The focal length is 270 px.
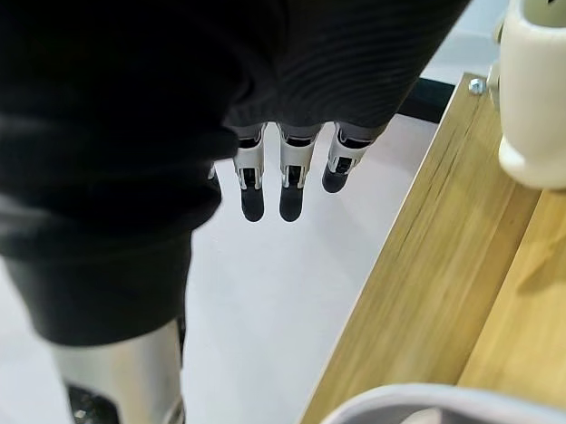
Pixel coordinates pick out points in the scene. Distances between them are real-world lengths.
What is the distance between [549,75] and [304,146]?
97mm

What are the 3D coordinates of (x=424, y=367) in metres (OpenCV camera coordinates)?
(0.091, 0.101, 0.174)

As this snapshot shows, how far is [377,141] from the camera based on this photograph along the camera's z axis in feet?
0.907

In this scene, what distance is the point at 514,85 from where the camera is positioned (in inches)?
4.52

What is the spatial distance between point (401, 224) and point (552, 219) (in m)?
0.082

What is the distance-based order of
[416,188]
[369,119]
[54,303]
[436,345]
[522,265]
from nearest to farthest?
[54,303], [369,119], [522,265], [436,345], [416,188]

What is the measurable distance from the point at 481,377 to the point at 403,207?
0.115 metres

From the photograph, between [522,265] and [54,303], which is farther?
[522,265]

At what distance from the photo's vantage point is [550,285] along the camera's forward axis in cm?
11.8

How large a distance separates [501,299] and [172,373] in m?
0.169

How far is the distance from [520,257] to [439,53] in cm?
20.9

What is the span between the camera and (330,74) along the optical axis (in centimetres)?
5.9

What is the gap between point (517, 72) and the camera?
0.113m

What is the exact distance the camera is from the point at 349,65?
0.057 m

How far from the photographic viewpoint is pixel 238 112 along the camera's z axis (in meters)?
0.072

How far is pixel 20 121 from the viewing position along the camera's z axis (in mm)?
36

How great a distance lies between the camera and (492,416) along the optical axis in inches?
2.93

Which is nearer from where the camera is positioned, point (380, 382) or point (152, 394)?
point (152, 394)

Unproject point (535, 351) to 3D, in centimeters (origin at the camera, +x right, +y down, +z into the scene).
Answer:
(10.1, 5.6, 10.7)

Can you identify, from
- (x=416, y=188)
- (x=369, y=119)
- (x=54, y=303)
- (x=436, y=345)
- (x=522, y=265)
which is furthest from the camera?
(x=416, y=188)

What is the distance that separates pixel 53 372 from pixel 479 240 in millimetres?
462

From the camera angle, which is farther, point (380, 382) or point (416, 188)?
point (416, 188)

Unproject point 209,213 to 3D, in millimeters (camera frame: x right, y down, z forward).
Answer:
(-16, 0, 58)
